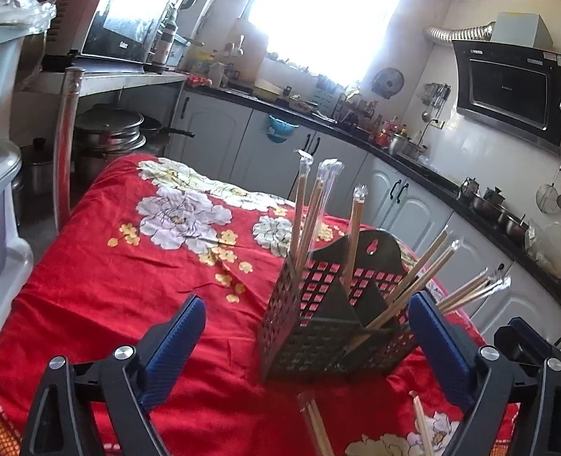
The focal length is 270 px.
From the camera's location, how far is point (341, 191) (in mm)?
1821

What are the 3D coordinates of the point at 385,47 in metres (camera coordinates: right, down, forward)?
(0.868, -1.571, 1.794)

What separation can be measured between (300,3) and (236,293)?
2257 millimetres

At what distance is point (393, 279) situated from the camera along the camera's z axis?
0.959 ft

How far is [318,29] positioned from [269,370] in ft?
7.54

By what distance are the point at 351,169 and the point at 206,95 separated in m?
1.05

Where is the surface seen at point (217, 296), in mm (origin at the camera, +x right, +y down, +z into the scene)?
(-79, 85, 320)

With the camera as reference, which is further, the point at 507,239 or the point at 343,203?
the point at 343,203

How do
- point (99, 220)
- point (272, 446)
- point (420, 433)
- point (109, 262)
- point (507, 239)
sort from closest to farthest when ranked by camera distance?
1. point (272, 446)
2. point (420, 433)
3. point (109, 262)
4. point (99, 220)
5. point (507, 239)

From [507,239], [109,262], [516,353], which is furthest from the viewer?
[507,239]

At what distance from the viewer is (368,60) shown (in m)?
1.85

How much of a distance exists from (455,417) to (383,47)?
2.48 m

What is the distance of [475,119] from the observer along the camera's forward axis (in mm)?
1408

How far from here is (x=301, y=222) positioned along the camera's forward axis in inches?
9.13

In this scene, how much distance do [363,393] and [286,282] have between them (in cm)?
16.8

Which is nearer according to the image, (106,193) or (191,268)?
(191,268)

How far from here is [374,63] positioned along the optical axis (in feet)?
6.11

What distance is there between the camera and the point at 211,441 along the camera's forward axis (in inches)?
6.56

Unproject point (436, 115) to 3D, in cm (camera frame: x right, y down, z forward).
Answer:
(125.8, -93.6, 177.8)

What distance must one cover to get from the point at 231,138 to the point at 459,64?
5.432 ft

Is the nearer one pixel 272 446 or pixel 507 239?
pixel 272 446

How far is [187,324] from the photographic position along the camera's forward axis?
0.09m

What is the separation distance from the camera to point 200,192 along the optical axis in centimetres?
50.0
